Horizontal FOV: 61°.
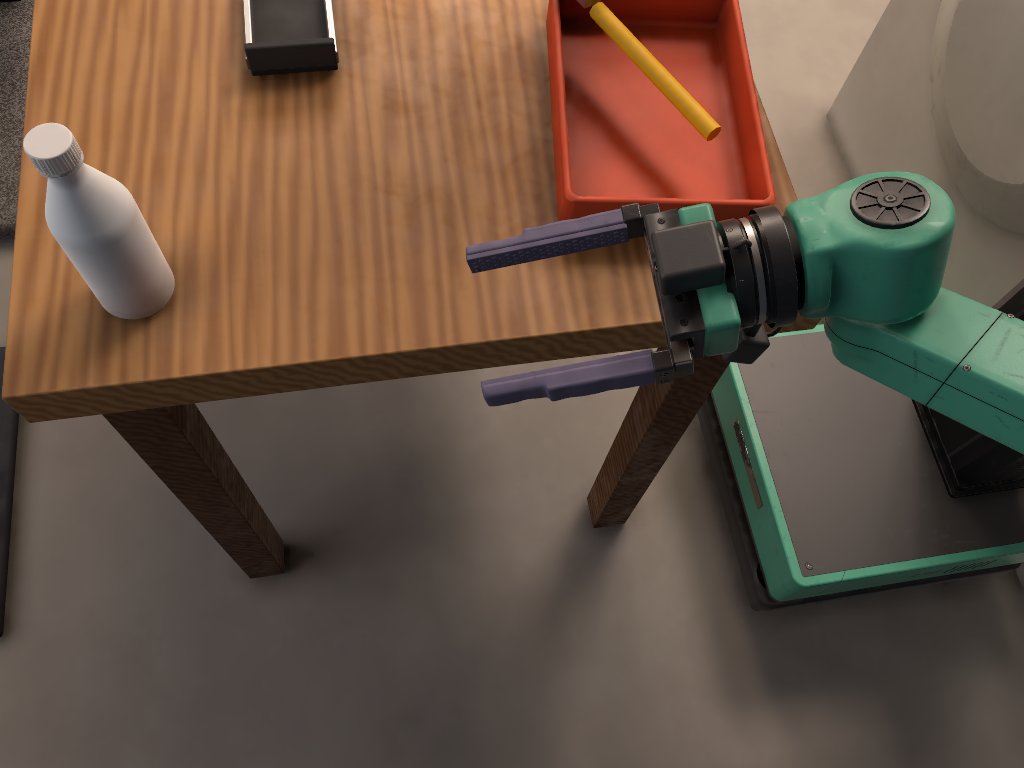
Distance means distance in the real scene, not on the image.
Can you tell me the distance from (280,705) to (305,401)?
499 millimetres

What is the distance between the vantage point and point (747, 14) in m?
2.00

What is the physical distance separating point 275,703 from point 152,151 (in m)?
0.87

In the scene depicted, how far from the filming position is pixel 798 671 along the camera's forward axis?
54.51 inches

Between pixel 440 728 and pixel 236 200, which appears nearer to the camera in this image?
pixel 236 200

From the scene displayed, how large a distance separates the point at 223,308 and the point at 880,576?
0.96m

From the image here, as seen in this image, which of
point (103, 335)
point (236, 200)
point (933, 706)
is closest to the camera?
point (103, 335)

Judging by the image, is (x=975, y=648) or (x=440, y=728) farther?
(x=975, y=648)

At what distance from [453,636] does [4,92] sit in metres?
1.37

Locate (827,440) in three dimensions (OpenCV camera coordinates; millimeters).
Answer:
(466, 83, 1292)

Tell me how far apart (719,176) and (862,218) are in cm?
33.9

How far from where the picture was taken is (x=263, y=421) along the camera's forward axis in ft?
4.93

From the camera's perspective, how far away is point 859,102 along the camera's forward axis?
5.751ft

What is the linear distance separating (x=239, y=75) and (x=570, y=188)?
340mm

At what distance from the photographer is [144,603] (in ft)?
4.46

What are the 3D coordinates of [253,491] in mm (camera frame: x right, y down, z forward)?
(-428, 178, 1448)

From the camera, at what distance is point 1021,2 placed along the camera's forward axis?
1256 millimetres

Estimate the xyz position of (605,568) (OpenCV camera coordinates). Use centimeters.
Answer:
(15.3, 30.2, 143.4)

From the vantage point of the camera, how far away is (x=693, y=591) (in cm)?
142.7

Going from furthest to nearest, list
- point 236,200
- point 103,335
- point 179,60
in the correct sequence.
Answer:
point 179,60
point 236,200
point 103,335

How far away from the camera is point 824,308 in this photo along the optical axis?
19.59 inches

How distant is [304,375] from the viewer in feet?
2.34
